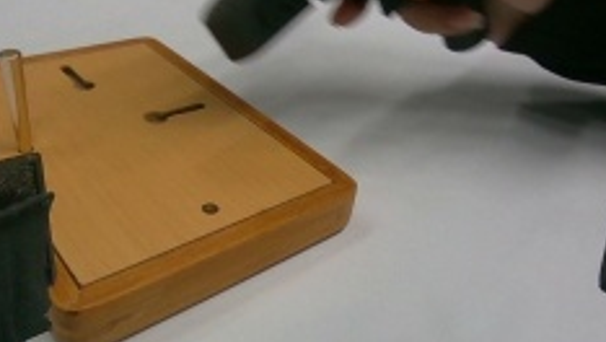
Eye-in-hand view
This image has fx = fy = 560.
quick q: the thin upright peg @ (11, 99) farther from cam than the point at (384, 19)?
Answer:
no
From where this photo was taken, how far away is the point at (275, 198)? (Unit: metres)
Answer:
around 0.204 m
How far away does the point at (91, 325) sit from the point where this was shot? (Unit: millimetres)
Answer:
around 156 mm
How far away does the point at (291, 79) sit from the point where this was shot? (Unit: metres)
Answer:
around 0.340 m
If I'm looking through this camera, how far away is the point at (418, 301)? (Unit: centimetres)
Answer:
around 19.9 cm
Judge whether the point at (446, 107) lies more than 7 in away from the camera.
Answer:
yes
